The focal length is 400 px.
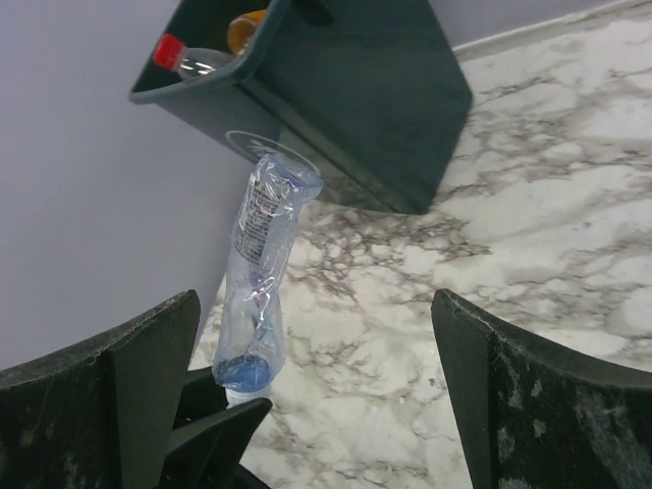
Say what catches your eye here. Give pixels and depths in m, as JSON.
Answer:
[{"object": "bottle", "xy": [267, 246], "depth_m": 0.220}, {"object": "bin", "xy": [357, 92], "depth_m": 0.413}]

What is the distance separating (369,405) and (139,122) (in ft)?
2.103

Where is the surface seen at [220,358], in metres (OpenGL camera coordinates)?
(-0.069, -0.071, -0.255)

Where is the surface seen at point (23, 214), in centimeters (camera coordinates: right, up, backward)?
(-48.6, 5.3, -62.8)

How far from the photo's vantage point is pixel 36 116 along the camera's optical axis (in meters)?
0.631

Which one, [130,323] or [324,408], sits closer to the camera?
[130,323]

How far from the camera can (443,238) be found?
53.6cm

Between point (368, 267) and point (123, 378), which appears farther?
point (368, 267)

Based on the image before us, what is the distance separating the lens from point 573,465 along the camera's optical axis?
0.066 m

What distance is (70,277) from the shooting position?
0.680m

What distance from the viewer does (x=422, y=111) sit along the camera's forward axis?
1.650 feet

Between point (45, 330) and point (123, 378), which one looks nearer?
point (123, 378)

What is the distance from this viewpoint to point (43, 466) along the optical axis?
0.231 ft

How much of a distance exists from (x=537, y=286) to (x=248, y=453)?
480 millimetres

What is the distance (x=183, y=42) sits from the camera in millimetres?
562

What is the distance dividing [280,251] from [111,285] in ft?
2.070

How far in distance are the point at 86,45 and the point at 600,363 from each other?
844 millimetres

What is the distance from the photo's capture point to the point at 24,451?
0.066m
